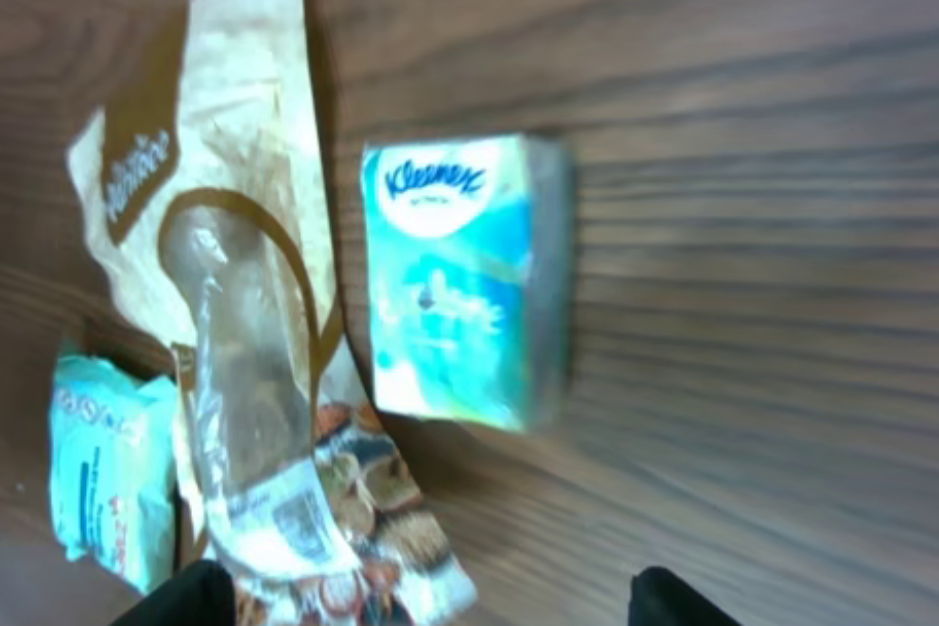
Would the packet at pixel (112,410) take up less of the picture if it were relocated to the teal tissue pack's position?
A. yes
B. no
B
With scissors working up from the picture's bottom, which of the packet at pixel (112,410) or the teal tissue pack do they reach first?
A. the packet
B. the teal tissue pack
A
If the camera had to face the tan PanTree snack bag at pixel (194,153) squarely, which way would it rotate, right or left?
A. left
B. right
A
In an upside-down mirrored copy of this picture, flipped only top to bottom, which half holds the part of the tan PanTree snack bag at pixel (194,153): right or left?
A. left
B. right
A
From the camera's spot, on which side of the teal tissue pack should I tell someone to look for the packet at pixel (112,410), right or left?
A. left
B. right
A
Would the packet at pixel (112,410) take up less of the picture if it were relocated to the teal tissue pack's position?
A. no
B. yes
A
